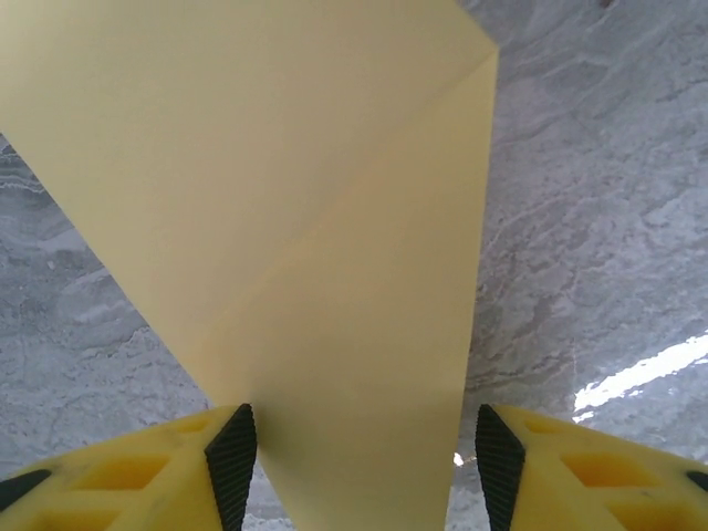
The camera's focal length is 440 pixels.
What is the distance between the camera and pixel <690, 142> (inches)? Its depth is about 3.7 inches.
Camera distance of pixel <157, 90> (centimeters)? That's 10.8 centimeters.
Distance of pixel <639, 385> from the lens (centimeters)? Maybe 10.1 centimeters.
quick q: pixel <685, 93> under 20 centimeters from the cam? yes
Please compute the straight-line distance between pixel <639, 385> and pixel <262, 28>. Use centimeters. My estimate is 12.0 centimeters.
